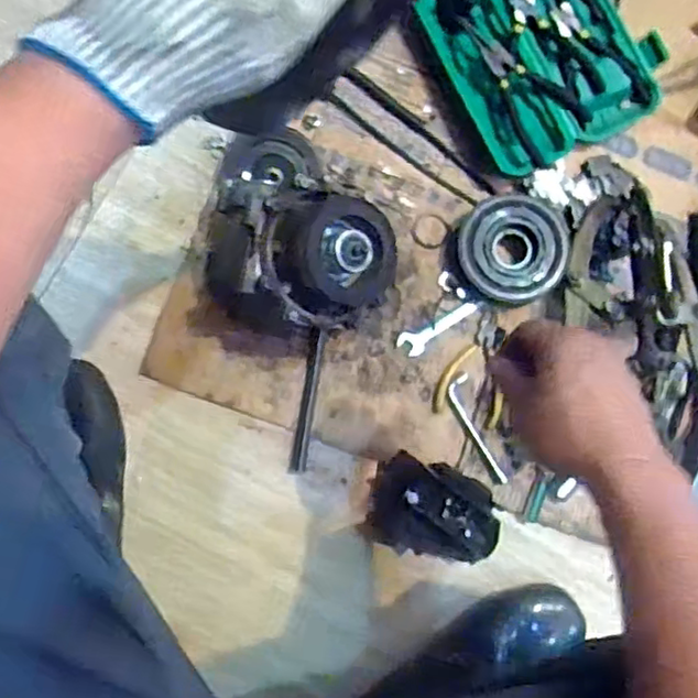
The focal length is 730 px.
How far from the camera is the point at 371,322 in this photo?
2.505 feet

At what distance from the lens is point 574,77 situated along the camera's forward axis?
77.7cm

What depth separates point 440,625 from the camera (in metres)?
0.722

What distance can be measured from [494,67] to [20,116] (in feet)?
1.995

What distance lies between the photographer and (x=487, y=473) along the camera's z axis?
75.8 centimetres

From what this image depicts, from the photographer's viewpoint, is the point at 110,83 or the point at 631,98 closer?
the point at 110,83

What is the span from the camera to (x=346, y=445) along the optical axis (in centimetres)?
75.3

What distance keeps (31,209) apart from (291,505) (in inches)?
20.90

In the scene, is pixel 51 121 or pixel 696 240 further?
pixel 696 240

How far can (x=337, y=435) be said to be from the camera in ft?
2.475

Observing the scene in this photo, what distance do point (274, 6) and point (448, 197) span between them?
547 mm

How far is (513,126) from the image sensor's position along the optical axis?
0.760m

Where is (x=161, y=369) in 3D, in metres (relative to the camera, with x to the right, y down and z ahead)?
(-0.190, 0.021, 0.740)

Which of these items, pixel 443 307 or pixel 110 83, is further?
pixel 443 307

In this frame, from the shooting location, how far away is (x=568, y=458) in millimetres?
402

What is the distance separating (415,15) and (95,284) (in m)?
0.429

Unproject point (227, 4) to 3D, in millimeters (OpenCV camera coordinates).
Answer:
(-42, -118, 251)

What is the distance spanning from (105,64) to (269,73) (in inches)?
2.35

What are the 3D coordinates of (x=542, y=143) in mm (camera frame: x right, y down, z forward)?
(205, -217, 774)

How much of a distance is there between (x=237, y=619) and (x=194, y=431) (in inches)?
7.75

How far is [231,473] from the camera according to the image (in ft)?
2.440
